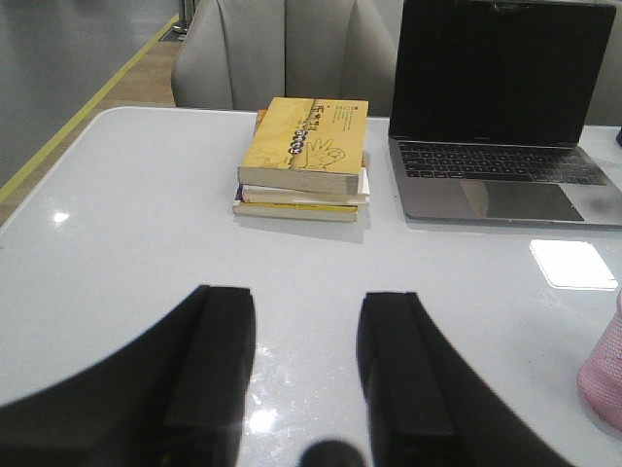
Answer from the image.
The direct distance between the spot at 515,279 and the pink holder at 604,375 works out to 15 cm.
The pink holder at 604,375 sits 38 cm from the camera.
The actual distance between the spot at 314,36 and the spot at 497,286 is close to 73 cm.
